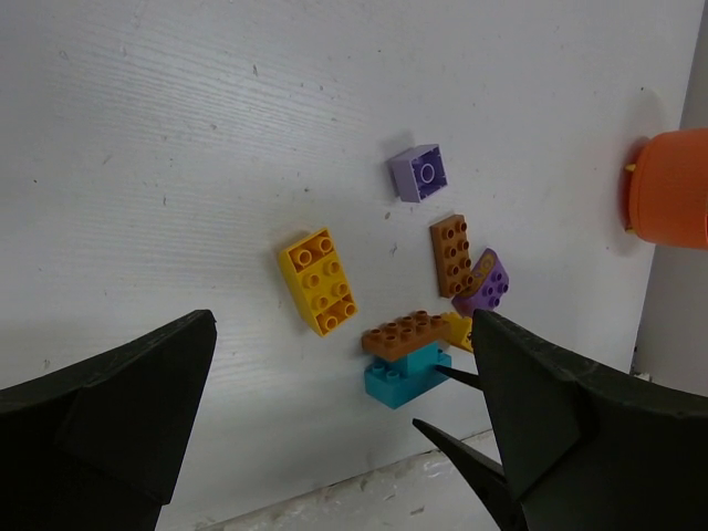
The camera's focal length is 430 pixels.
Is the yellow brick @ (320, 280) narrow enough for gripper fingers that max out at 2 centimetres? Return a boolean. false
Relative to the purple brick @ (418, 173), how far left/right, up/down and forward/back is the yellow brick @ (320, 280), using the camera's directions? 6.5 centimetres to the left, 7.3 centimetres down and 3.8 centimetres back
